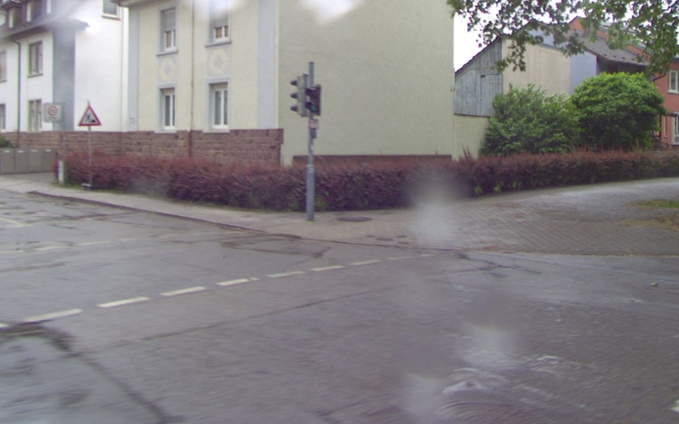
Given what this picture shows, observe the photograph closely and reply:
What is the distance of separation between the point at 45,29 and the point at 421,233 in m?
27.5

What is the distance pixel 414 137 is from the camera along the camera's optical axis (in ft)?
83.1

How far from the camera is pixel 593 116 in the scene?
1199 inches

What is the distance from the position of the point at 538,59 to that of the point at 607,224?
22.2m

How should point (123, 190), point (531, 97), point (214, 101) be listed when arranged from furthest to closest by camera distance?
point (531, 97), point (214, 101), point (123, 190)

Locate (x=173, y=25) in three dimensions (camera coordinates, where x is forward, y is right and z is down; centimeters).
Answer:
(2418, -645, -696)

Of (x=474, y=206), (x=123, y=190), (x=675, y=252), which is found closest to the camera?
(x=675, y=252)

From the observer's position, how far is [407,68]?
81.0 ft

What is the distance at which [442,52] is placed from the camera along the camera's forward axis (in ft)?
86.5

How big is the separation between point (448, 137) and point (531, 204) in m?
11.9

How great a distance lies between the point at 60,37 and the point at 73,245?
24678 mm

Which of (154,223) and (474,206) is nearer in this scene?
(154,223)

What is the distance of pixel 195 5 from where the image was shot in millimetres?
22804

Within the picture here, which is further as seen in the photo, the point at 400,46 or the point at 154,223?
the point at 400,46

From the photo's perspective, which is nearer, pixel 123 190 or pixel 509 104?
pixel 123 190

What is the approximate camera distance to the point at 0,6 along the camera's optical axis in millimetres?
38591

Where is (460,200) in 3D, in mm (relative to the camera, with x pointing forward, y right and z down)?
(16463, 3009, -297)

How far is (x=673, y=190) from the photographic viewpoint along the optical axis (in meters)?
19.0

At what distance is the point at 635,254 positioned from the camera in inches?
383

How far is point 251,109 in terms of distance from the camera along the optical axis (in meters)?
21.0

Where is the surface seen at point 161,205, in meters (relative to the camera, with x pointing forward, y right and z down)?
(16.15, -4.51, -0.15)

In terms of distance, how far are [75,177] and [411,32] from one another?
13756 millimetres

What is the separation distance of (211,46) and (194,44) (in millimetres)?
1046
